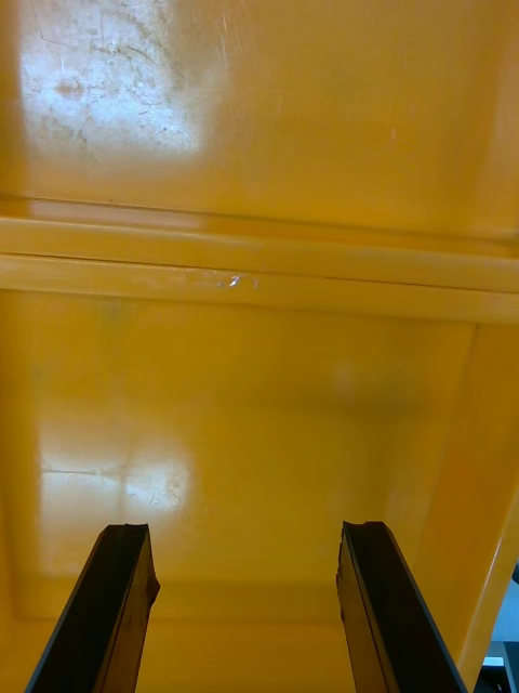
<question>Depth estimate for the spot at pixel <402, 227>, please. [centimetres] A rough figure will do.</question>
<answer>The camera is 24 cm from the spot at pixel <402, 227>.</answer>
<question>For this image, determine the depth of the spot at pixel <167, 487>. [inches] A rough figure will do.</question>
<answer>The spot at pixel <167, 487> sits about 11 in away.</answer>
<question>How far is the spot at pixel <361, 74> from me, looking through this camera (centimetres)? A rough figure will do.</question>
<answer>Around 22 cm.</answer>
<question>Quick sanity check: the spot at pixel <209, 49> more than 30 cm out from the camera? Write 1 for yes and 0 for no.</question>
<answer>0</answer>
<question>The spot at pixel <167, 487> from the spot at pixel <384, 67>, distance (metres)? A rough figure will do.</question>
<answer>0.28 m</answer>
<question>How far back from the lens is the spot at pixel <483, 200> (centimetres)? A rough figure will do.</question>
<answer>Estimated at 24 cm.</answer>
